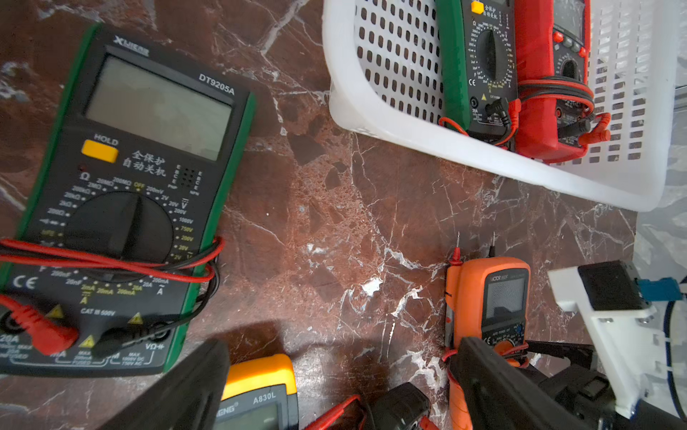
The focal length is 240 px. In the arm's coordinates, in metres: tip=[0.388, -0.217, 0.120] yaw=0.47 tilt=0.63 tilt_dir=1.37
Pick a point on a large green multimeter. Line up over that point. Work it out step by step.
Large green multimeter: pixel (122, 208)
Spot straight below the gripper: (286, 283)
Gap right in the image ≈ -0.091 m
Gap up in the image ≈ 0.054 m
Image right, in the arm's axes = (cos(yaw), sin(yaw)) = (cos(0.47), sin(0.47)) = (0.892, 0.453)
Image up, in the arm's axes = (-sin(yaw), cos(yaw)) = (-0.453, 0.892)
Move = gap right · image right + gap up · image up = -0.091 · (0.892, 0.453) + 0.054 · (-0.453, 0.892) = (-0.106, 0.007) m
Target = tip + move = (0.388, -0.217) + (-0.106, 0.007) = (0.282, -0.210) m
Length of the move = √((-0.106)² + 0.007²) = 0.106 m
Lined up before the move (within 0.02 m)? 0.106 ≥ 0.02, so no
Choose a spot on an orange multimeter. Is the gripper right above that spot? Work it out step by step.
Orange multimeter: pixel (487, 294)
Spot straight below the gripper: (286, 283)
Gap right in the image ≈ 0.178 m
Gap up in the image ≈ -0.019 m
Image right, in the arm's axes = (cos(yaw), sin(yaw)) = (cos(0.47), sin(0.47)) = (0.892, 0.453)
Image up, in the arm's axes = (-sin(yaw), cos(yaw)) = (-0.453, 0.892)
Move = gap right · image right + gap up · image up = 0.178 · (0.892, 0.453) + (-0.019) · (-0.453, 0.892) = (0.167, 0.064) m
Target = tip + move = (0.388, -0.217) + (0.167, 0.064) = (0.555, -0.153) m
Length of the move = √(0.167² + 0.064²) = 0.179 m
Lined up (within 0.02 m)? 0.179 ≥ 0.02, so no
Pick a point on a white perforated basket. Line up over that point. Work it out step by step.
White perforated basket: pixel (409, 136)
Spot straight below the gripper: (286, 283)
Gap right in the image ≈ 0.034 m
Gap up in the image ≈ 0.084 m
Image right, in the arm's axes = (cos(yaw), sin(yaw)) = (cos(0.47), sin(0.47)) = (0.892, 0.453)
Image up, in the arm's axes = (-sin(yaw), cos(yaw)) = (-0.453, 0.892)
Move = gap right · image right + gap up · image up = 0.034 · (0.892, 0.453) + 0.084 · (-0.453, 0.892) = (-0.008, 0.090) m
Target = tip + move = (0.388, -0.217) + (-0.008, 0.090) = (0.380, -0.127) m
Length of the move = √((-0.008)² + 0.090²) = 0.090 m
Lined up before the move (within 0.02 m)? 0.090 ≥ 0.02, so no
